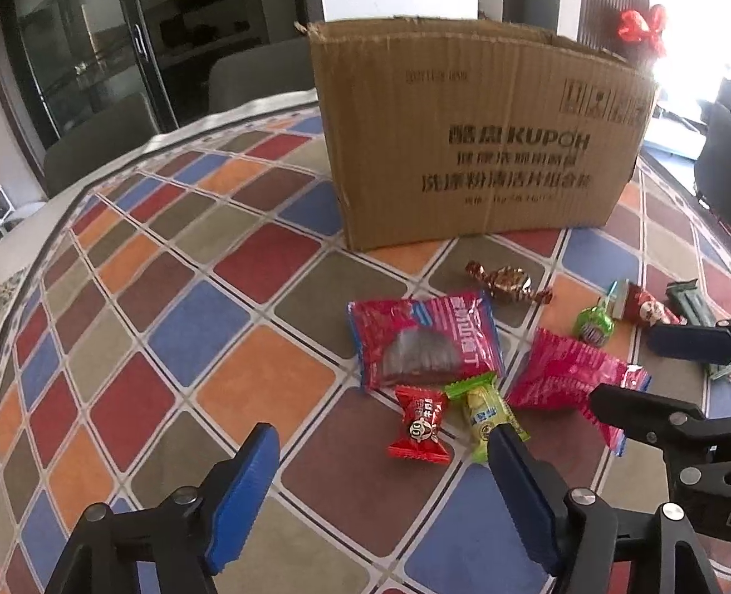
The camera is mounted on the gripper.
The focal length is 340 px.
The photo places the point at <466, 342> at a depth of 6.9 inches.
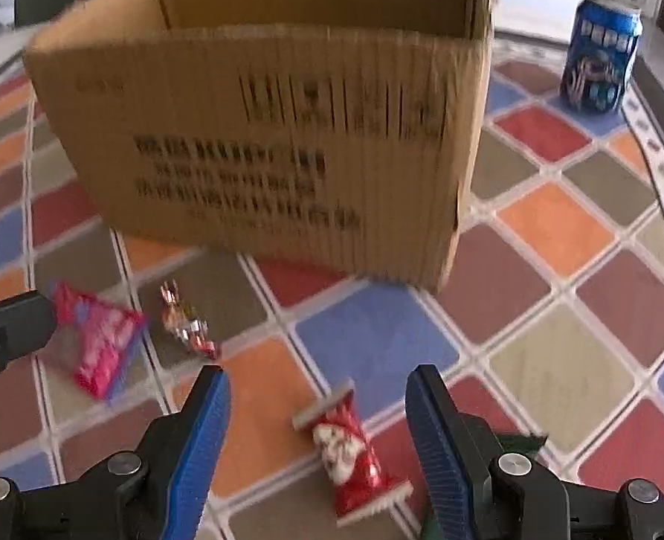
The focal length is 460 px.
The photo places the point at <508, 13> at a depth of 20.4 inches.
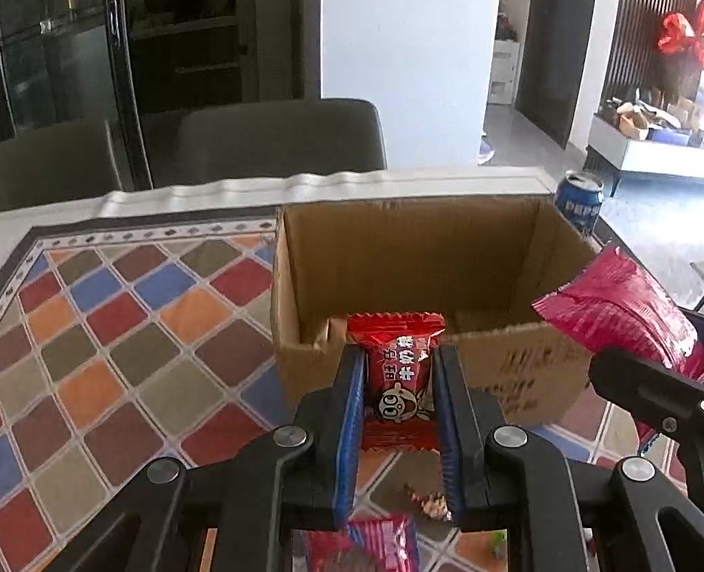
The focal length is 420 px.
The photo places the point at <473, 43> at a depth of 47.9 inches.
